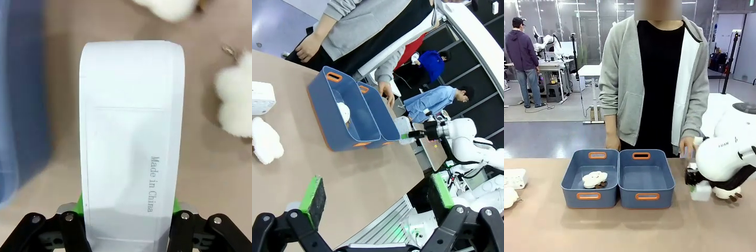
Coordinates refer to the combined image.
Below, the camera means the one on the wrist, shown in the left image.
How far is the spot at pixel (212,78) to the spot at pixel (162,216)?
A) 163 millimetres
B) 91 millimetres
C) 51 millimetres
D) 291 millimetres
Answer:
A
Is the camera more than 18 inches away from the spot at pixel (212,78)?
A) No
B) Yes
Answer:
A
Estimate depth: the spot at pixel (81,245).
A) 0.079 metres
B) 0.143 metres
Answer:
A
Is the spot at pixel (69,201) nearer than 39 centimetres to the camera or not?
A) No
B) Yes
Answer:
B
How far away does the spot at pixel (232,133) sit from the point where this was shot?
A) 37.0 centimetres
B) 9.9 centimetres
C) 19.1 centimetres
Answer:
C
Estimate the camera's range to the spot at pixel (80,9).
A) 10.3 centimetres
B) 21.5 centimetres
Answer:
B
